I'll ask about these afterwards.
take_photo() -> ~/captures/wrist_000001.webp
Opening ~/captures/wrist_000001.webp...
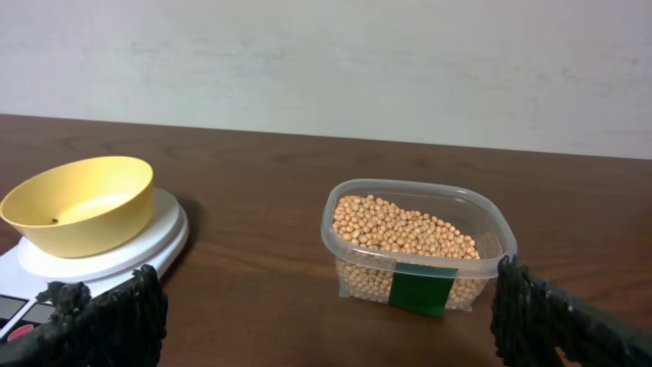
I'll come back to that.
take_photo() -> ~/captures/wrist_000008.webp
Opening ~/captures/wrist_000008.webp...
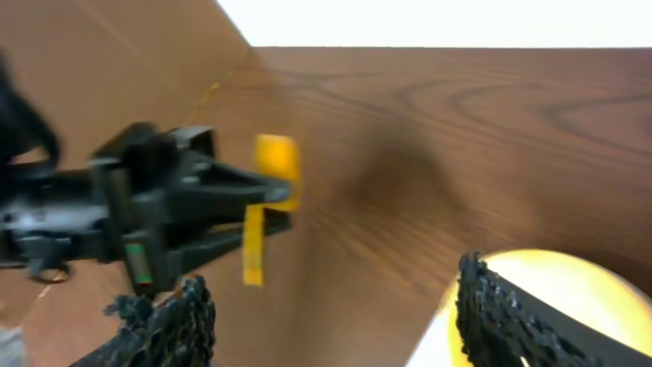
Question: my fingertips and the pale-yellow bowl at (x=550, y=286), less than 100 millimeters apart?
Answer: No.

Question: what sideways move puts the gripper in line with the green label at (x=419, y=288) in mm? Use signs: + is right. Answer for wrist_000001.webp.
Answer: +76

